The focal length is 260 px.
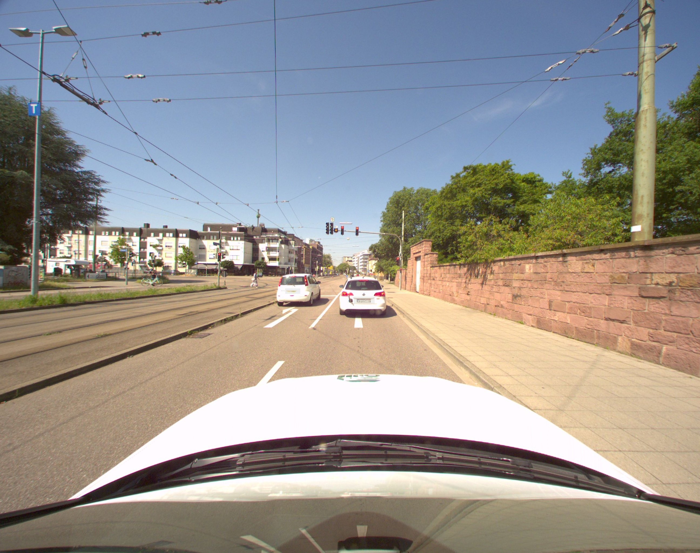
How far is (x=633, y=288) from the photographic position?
4.43 meters

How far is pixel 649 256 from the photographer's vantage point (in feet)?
13.9

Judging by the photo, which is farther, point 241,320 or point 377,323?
point 241,320

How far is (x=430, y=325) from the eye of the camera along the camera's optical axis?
23.6ft

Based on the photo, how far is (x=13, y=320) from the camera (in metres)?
7.52

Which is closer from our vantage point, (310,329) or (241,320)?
(310,329)

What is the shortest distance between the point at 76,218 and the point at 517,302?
144 ft

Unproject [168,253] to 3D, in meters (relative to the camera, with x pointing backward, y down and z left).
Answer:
(-71.78, -5.79, 51.12)

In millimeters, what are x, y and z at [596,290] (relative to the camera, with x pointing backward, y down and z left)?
(-5135, 291, -4734)

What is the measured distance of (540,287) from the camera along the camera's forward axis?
22.0ft

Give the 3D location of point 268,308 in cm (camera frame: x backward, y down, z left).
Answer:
(-1170, 148, 386)

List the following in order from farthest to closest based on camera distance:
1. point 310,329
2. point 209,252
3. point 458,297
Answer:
point 209,252
point 458,297
point 310,329

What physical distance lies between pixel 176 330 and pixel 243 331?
1571 mm

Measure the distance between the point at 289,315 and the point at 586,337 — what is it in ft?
27.8

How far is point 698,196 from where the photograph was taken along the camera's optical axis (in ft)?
47.3

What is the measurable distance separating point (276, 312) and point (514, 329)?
26.7 feet

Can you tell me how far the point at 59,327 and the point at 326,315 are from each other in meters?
7.17

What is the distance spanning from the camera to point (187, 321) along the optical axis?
792 centimetres

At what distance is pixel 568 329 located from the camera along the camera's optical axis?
5.81 meters

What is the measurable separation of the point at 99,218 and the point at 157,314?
1302 inches

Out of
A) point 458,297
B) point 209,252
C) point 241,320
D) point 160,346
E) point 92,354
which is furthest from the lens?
point 209,252

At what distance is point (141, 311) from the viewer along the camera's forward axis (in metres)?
9.50

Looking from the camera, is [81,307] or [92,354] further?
[81,307]
